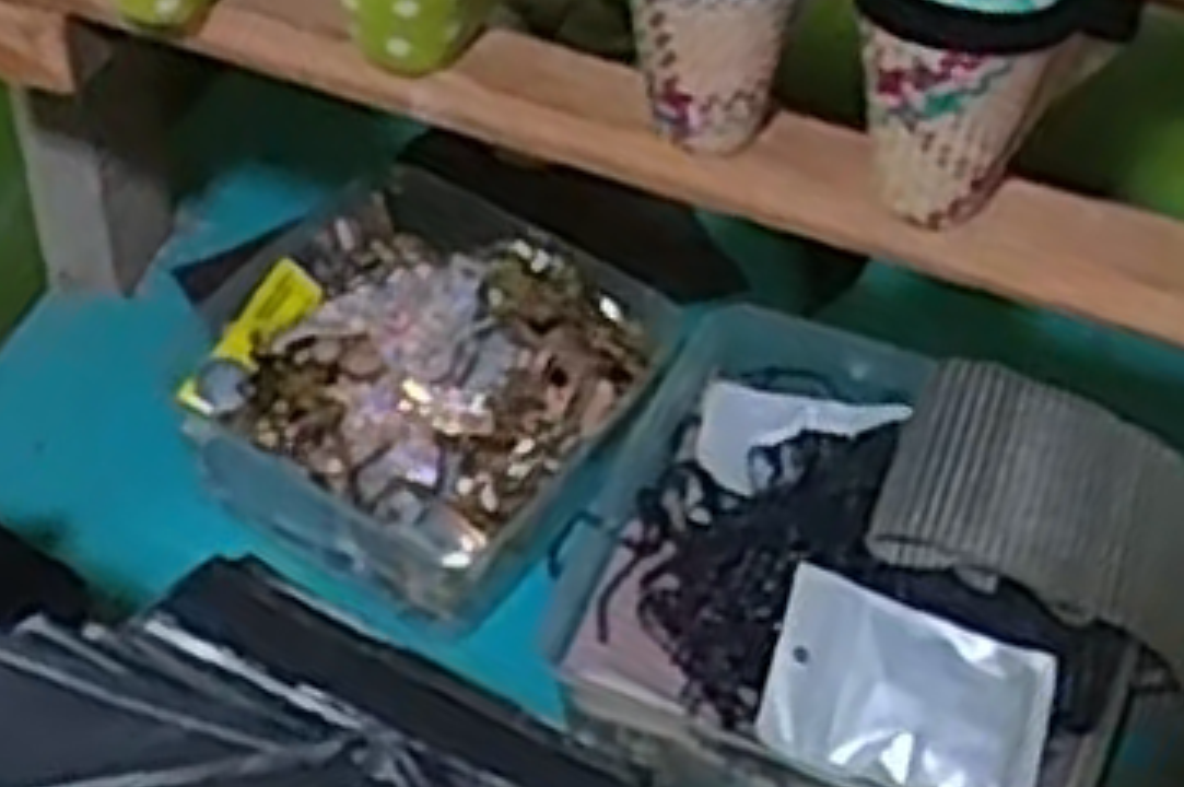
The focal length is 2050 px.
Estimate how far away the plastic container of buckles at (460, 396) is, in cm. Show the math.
Edge pixels: (208, 297), (576, 508)
Physical size ≈ 16.9 cm
Size in pixels = sqrt((576 - 208)^2 + (508 - 297)^2) = 424 px
Distance = focal length * physical size / size in pixels = 2050 * 16.9 / 424 = 81.7 cm
